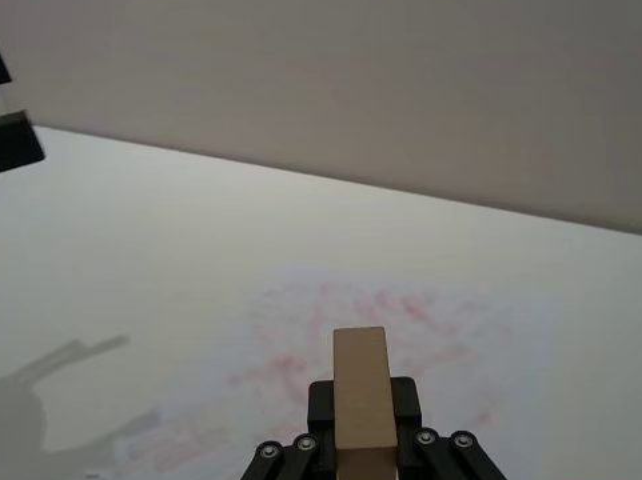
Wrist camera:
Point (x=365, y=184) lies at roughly 53.7cm from the camera.
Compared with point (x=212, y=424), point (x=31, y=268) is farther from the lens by 15.4cm.
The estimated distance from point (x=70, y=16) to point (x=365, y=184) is 41.7cm.
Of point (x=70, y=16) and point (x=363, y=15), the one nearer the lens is point (x=363, y=15).
